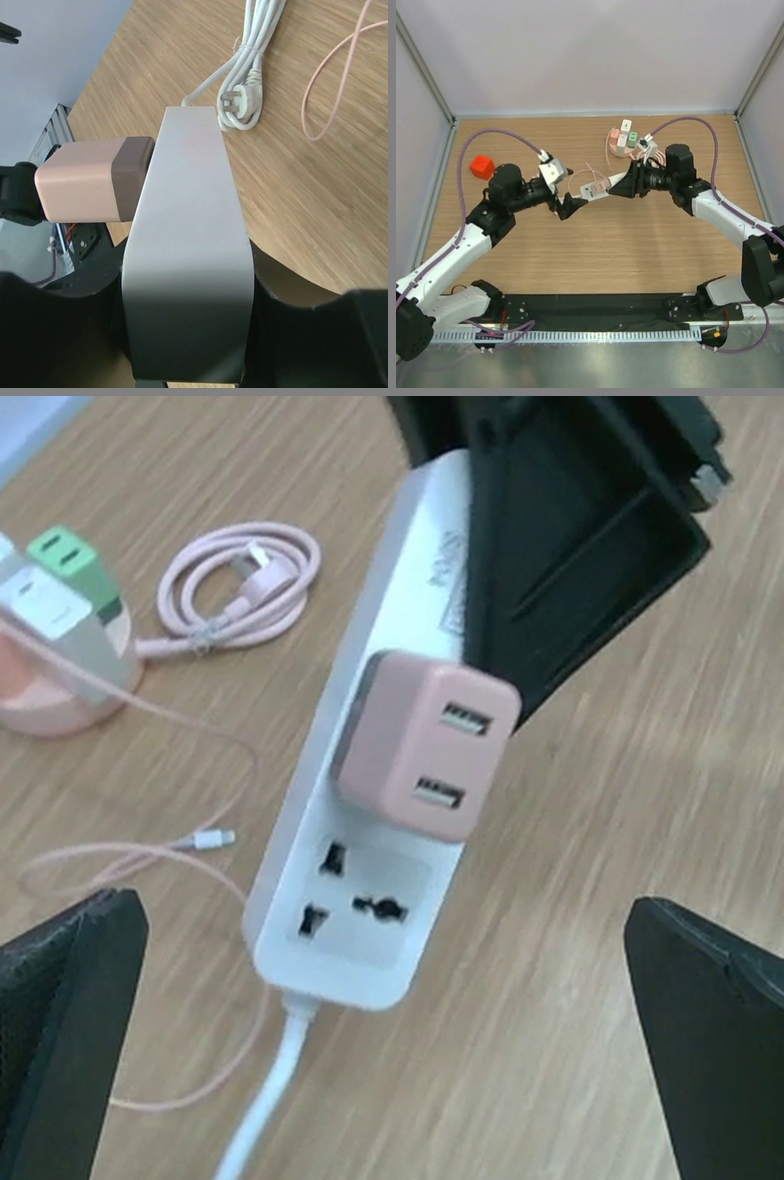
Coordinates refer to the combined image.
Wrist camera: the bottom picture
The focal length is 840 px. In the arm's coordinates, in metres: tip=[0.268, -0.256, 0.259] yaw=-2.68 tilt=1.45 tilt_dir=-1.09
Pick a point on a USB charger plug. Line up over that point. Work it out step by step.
USB charger plug: pixel (429, 740)
Where the gripper would land: (451, 1169)
Gap right in the image ≈ 0.008 m (measured parallel to the ground, though from here the point appears left of the landing spot)
Gap up in the image ≈ 0.051 m
Image right, in the arm's axes = (cos(yaw), sin(yaw)) = (cos(-2.68), sin(-2.68)) = (-0.895, -0.445)
Image up, in the arm's axes = (-sin(yaw), cos(yaw)) = (0.445, -0.895)
Move = gap right × image right + gap up × image up = 0.008 × (-0.895, -0.445) + 0.051 × (0.445, -0.895) = (0.016, -0.049) m
New position = tip + move = (0.268, -0.256) + (0.016, -0.049) = (0.284, -0.305) m
Length of the move = √(0.016² + (-0.049)²) = 0.052 m
Already lined up (within 0.02 m)? 0.052 ≥ 0.02, so no
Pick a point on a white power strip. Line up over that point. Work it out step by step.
White power strip: pixel (354, 889)
Where the gripper would land: (451, 1169)
Gap right in the image ≈ -0.016 m
Gap up in the image ≈ 0.044 m
Image right, in the arm's axes = (cos(yaw), sin(yaw)) = (cos(-2.68), sin(-2.68)) = (-0.895, -0.445)
Image up, in the arm's axes = (-sin(yaw), cos(yaw)) = (0.445, -0.895)
Move = gap right × image right + gap up × image up = -0.016 × (-0.895, -0.445) + 0.044 × (0.445, -0.895) = (0.034, -0.032) m
New position = tip + move = (0.268, -0.256) + (0.034, -0.032) = (0.302, -0.288) m
Length of the move = √(0.034² + (-0.032)²) = 0.047 m
Already lined up (within 0.02 m)? 0.047 ≥ 0.02, so no
